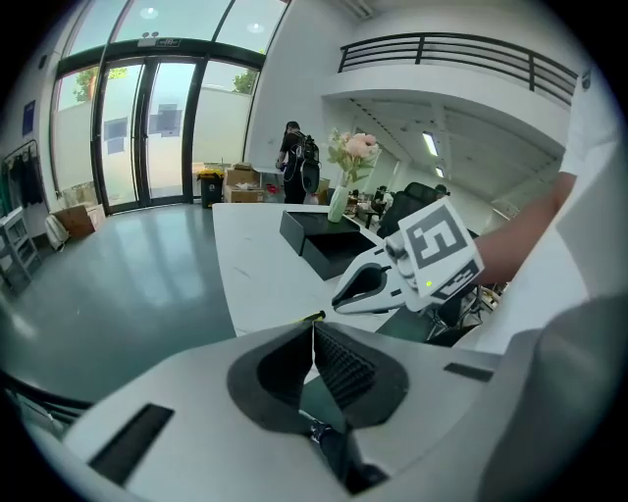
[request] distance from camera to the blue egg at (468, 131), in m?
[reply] Not found
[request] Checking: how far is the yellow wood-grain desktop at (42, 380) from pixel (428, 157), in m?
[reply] Not in view
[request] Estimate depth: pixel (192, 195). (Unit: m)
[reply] 2.14
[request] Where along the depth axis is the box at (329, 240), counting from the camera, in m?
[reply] 0.46
